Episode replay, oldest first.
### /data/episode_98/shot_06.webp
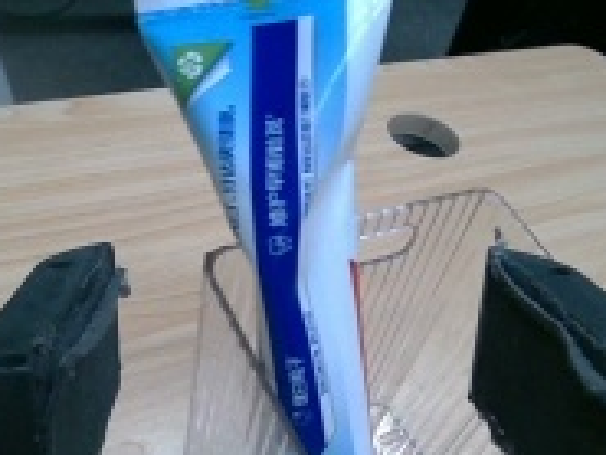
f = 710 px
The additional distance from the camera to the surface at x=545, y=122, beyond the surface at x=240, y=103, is 14.8 inches.
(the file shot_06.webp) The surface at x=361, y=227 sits 8.7 inches from the camera.
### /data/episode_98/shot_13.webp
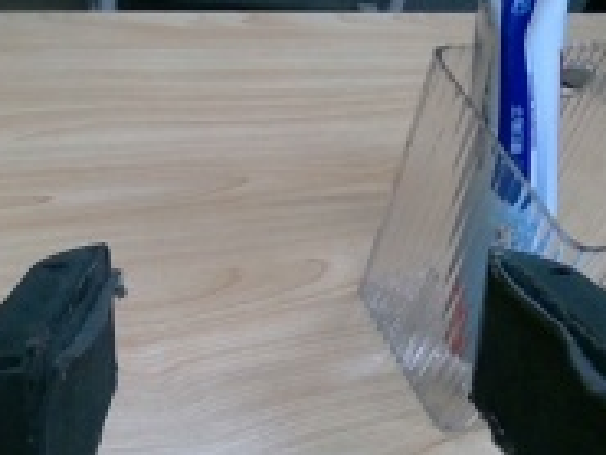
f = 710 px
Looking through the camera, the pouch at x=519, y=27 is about 8.5 inches away.
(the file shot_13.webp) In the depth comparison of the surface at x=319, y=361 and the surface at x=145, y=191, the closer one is the surface at x=319, y=361.
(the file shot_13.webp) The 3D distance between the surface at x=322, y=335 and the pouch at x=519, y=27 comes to 5.6 inches.
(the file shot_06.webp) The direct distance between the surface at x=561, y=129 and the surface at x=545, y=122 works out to 0.5 inches.
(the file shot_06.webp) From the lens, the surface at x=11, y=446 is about 2.6 inches away.
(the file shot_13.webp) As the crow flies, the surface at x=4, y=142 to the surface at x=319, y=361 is 7.5 inches.
